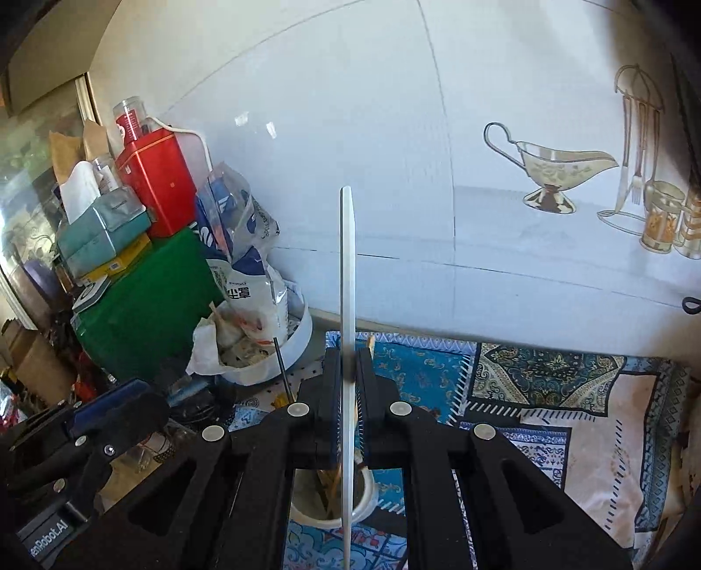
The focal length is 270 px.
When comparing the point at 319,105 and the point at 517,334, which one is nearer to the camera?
the point at 319,105

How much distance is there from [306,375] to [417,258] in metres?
0.25

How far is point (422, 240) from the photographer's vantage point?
0.941ft

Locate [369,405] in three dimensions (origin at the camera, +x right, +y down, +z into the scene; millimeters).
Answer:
(8, 36, 79)

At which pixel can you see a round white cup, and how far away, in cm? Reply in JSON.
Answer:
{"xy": [368, 500], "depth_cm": 19.1}

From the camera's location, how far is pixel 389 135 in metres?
0.22

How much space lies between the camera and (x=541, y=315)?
0.26 meters

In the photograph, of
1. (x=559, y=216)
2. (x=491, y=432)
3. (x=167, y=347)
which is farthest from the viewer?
(x=167, y=347)

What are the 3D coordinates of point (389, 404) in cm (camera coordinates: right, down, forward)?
(1.5, 3.6, 7.8)

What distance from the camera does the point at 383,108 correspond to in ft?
0.68

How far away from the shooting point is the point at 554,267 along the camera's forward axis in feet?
0.72

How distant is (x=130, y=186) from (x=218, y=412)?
416mm

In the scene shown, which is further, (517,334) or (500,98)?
(517,334)

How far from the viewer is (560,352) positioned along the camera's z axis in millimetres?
264

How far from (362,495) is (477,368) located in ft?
0.82

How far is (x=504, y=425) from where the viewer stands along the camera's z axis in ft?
0.91

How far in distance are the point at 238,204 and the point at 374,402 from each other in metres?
0.27

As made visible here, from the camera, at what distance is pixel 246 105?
0.26 meters
